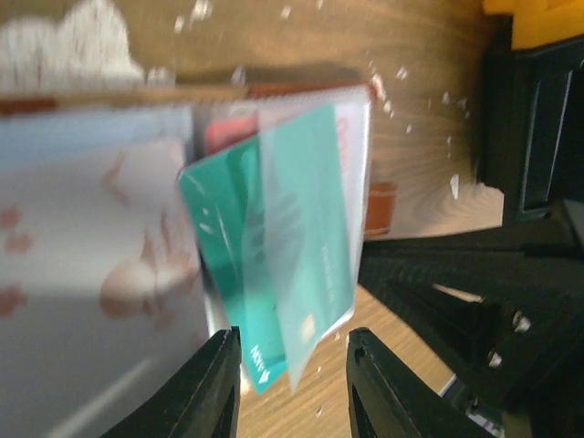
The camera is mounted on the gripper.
Say whether the surface at (161,227) sits closer to the lens than the surface at (522,373) does. -> yes
Estimate the extra distance from the camera to the surface at (411,290) compared with the surface at (213,30). Roughly is fine. -> 7 centimetres
The surface at (230,258) closer than the surface at (61,99)? -> no
What is the direct line distance between the surface at (61,99) and the surface at (161,227)? Roughly is fine. -> 3 centimetres
How far back from the lens is the surface at (240,112)? Roughly is fine. -> 9 centimetres
How far apart, point to point, are the surface at (522,373) and the surface at (230,258)? Roughly is fine. -> 11 centimetres
